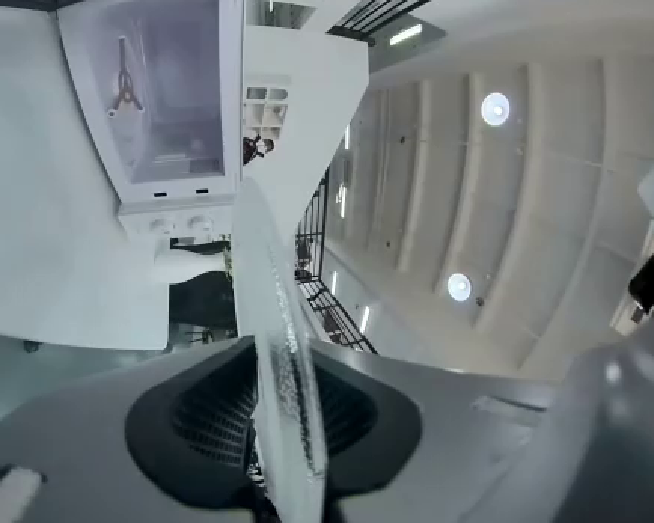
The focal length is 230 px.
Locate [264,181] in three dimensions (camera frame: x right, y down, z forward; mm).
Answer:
(-1007, -1326, 3521)

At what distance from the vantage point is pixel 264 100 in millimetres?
2381

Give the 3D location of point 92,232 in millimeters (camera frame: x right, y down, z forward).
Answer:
(-372, -35, 245)

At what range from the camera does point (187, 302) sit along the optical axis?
1.00 m

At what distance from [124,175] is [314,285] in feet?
22.54

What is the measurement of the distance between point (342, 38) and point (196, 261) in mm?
4596

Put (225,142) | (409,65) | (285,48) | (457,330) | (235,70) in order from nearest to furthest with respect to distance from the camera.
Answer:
(235,70) < (225,142) < (285,48) < (409,65) < (457,330)

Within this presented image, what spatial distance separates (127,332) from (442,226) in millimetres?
6326

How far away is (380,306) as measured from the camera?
721.9 centimetres

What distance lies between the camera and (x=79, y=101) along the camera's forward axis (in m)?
0.16

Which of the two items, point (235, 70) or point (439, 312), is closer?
point (235, 70)

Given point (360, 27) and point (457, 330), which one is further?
point (457, 330)

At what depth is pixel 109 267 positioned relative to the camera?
0.30 metres

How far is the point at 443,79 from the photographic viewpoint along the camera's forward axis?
453.2cm

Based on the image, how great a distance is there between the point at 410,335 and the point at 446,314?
3.925 feet

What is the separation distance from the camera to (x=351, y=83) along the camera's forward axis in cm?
339.2

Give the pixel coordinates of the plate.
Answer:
(284,344)

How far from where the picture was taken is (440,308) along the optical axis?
589.7cm
